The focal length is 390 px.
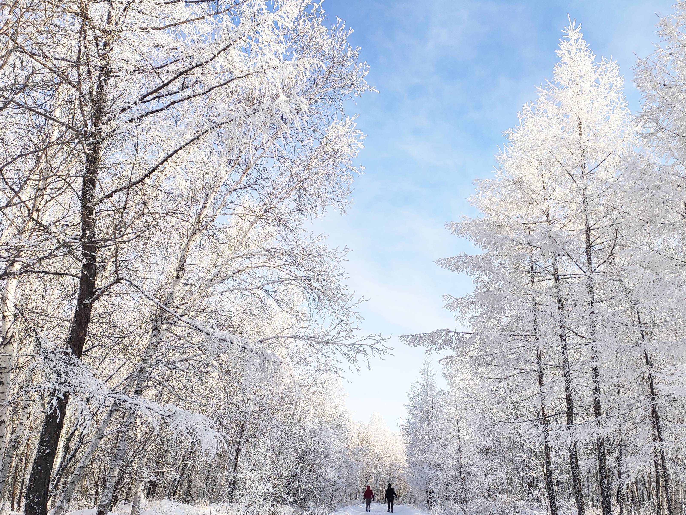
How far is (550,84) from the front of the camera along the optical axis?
1011cm

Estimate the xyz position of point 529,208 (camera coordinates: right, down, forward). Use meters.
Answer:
(5.07, -1.32, 10.65)

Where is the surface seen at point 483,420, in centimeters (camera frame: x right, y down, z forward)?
(595, 688, 1658)

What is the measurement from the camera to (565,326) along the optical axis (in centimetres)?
832

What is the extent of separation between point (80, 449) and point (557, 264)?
11.2 meters

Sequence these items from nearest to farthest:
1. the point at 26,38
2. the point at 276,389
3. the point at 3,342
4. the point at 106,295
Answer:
the point at 26,38
the point at 3,342
the point at 106,295
the point at 276,389

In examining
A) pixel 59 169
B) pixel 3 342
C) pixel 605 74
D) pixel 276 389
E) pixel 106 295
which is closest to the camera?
pixel 59 169

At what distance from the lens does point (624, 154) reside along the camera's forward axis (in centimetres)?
672

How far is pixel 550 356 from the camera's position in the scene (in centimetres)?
1034

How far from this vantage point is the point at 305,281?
19.7ft

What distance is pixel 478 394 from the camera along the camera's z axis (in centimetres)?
2099

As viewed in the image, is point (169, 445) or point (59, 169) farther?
point (169, 445)

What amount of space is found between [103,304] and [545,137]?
32.7ft

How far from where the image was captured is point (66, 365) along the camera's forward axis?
143 inches

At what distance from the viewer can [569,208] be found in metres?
10.00

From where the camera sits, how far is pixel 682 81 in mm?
6620

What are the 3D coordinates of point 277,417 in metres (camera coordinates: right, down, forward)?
(-1.35, 3.32, 8.15)

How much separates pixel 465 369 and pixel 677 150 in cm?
1210

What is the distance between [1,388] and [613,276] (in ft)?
33.0

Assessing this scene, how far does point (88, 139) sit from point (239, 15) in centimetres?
180

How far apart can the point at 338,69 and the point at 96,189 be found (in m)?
3.77

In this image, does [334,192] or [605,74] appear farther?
[605,74]

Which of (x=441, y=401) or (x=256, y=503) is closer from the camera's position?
(x=256, y=503)
